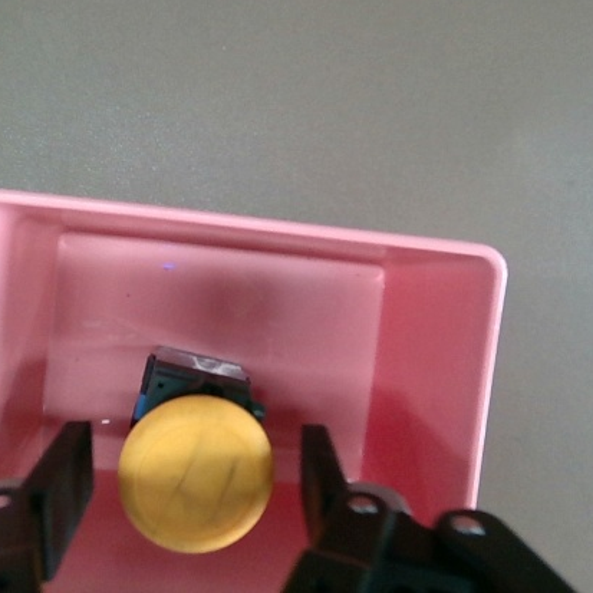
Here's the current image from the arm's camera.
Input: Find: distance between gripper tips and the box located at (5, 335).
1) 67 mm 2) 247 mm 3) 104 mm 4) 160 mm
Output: 1) 67 mm
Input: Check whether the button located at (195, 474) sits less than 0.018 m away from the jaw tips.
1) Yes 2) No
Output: 2) No
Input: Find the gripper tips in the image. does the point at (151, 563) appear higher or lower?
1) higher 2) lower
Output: 2) lower
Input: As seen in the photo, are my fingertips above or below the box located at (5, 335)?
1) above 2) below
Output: 2) below
